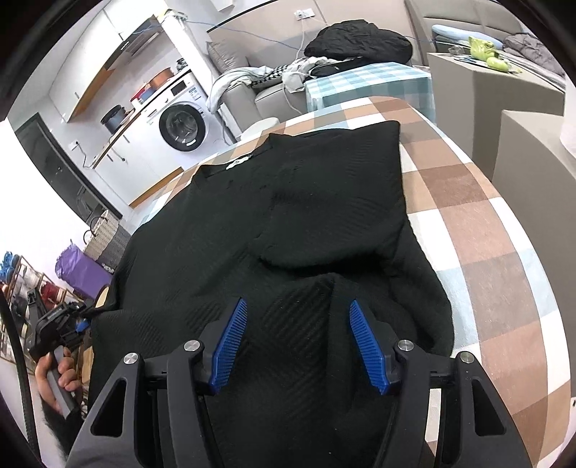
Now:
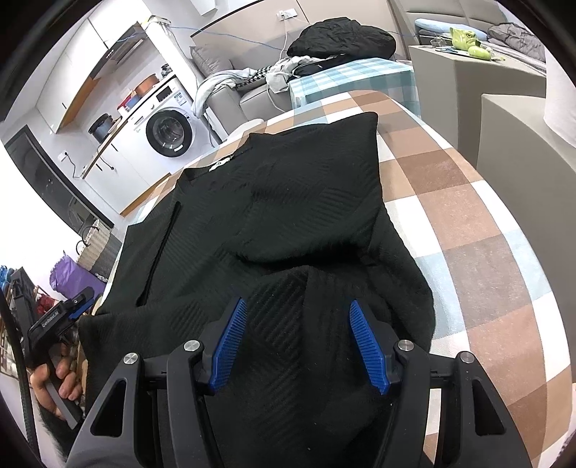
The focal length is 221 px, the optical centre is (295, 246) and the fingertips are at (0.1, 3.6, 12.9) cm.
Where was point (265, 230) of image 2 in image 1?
[289, 235]
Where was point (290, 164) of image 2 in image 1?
[313, 168]
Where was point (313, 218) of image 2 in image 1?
[339, 226]
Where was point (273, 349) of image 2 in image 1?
[294, 354]
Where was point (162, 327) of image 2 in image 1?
[176, 326]
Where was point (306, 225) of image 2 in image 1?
[332, 233]
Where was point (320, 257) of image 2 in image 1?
[346, 266]
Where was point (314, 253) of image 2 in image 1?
[340, 262]
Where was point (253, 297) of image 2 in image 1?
[278, 303]
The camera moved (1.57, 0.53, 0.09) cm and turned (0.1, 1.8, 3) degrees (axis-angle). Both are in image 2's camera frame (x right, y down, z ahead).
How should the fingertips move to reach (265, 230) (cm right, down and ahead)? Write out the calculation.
In image 1: (289, 235)
Lens distortion: small
With the camera's turn undone = (289, 235) rotated by (-0.1, -1.8, -3) degrees = (281, 236)
Disparity in x = 281 − 265 = 16 px
Pixels from centre = 281 − 295 = -14 px
Depth = (focal length × move right − pixels from centre × move ahead) / disparity = (221 × 1.57 − (-14) × 0.09) / 16 = (346.97 − (-1.26)) / 16 = 348.23 / 16 = 21.8 cm
Right of the camera = (x − centre x) × depth / focal length = (265 − 295) × 21.8 / 221 = -3.0 cm
Down from the camera = (y − centre y) × depth / focal length = (230 − 246) × 21.8 / 221 = -1.6 cm
Offset = (right, down, depth) − fingertips = (-3.0, -1.6, 21.8) − (0.1, 3.6, 12.9) = (-3.1, -5.2, 8.9) cm
Between the fingers? no
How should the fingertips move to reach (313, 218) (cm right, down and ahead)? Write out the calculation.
In image 1: (339, 226)
Lens distortion: small
With the camera's turn undone = (339, 226) rotated by (-0.1, -1.8, -3) degrees = (331, 224)
Disparity in x = 331 − 313 = 18 px
Pixels from centre = 331 − 295 = 36 px
Depth = (focal length × move right − pixels from centre × move ahead) / disparity = (221 × 1.57 − 36 × 0.09) / 18 = (346.97 − 3.24) / 18 = 343.73 / 18 = 19.1 cm
Right of the camera = (x − centre x) × depth / focal length = (313 − 295) × 19.1 / 221 = 1.6 cm
Down from the camera = (y − centre y) × depth / focal length = (218 − 246) × 19.1 / 221 = -2.4 cm
Offset = (right, down, depth) − fingertips = (1.6, -2.4, 19.1) − (0.1, 3.6, 12.9) = (1.5, -6.0, 6.2) cm
Between the fingers? no
